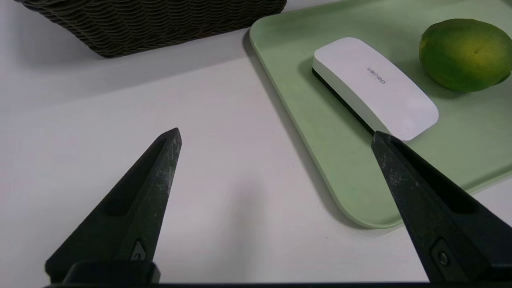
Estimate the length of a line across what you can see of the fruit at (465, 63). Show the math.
Physical span: about 6.9 cm
Opposite edges: (465, 19), (465, 92)
Span in the image = 92 - 19 = 73 px
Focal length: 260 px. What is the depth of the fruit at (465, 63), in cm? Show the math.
Distance from the camera = focal length * physical span / span in the image = 260 * 6.9 / 73 = 24.6 cm
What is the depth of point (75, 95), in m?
0.27
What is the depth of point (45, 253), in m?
0.19
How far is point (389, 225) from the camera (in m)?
0.20
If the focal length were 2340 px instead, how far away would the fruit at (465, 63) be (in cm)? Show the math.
Distance from the camera = focal length * physical span / span in the image = 2340 * 6.9 / 73 = 221.2 cm
